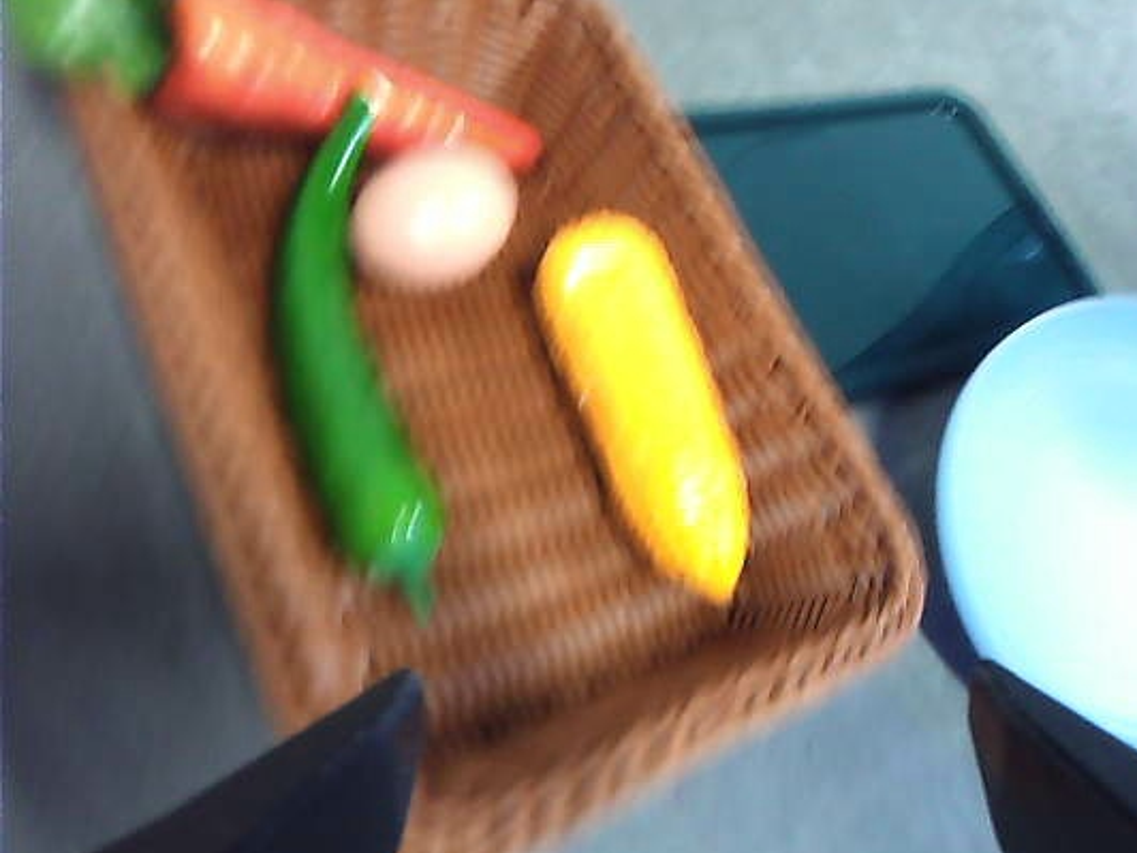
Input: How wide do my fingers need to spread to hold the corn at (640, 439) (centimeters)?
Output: ~4.8 cm
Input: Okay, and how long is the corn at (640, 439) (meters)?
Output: ~0.142 m
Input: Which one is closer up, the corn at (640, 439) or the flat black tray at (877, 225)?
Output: the corn
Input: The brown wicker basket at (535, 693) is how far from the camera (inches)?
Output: ~11.9 in
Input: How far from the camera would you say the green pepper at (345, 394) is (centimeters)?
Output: ~29.0 cm
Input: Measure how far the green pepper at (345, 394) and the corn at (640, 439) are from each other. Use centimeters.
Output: ~9.1 cm
